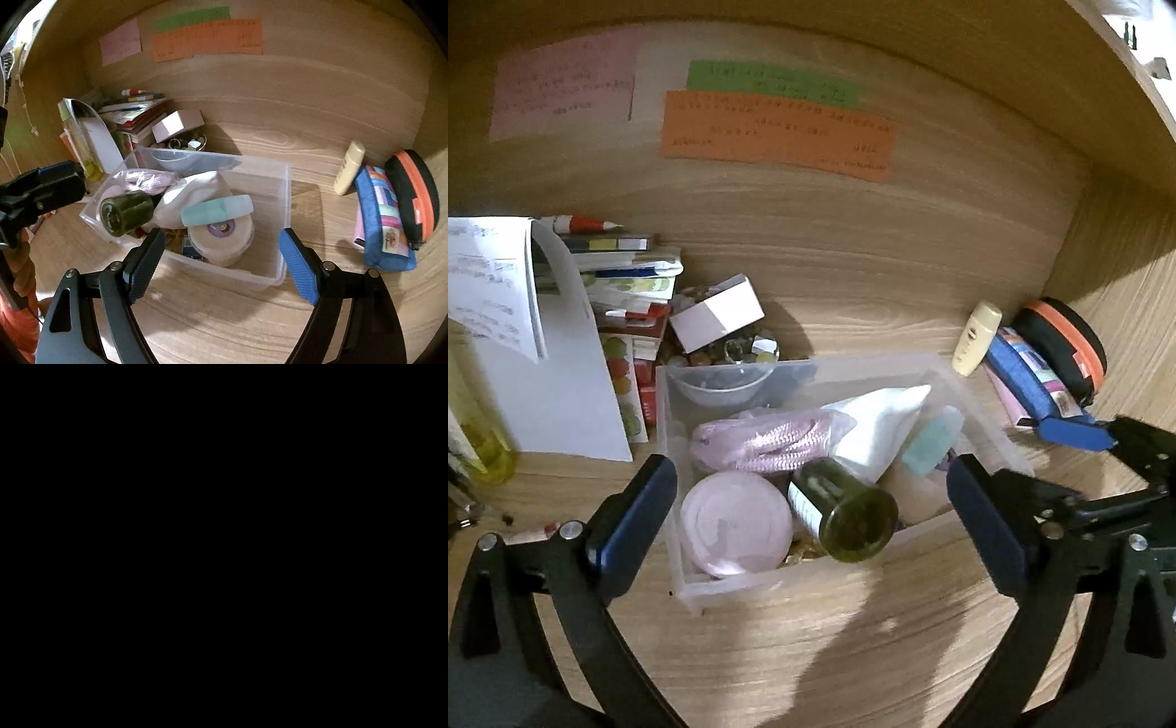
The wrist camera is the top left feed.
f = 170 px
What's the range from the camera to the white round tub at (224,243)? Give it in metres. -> 0.157 metres.
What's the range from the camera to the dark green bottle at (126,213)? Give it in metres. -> 0.144 metres.
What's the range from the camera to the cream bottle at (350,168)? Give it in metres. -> 0.217 metres.
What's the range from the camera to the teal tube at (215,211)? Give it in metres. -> 0.162 metres.
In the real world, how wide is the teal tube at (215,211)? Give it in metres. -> 0.023 metres.
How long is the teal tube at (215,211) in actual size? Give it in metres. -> 0.071 metres.
